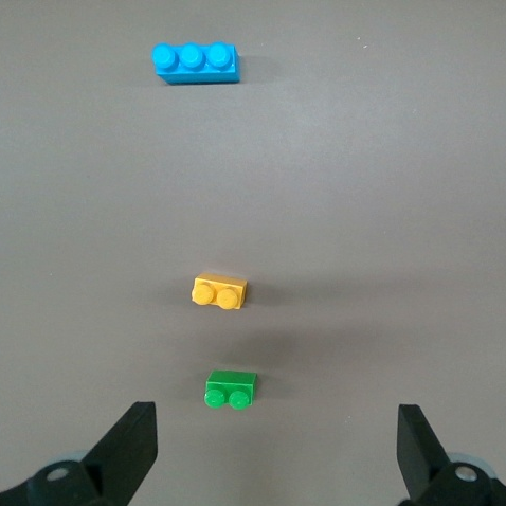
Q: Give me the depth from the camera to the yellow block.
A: 521 millimetres.
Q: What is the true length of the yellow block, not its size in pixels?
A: 63 millimetres.
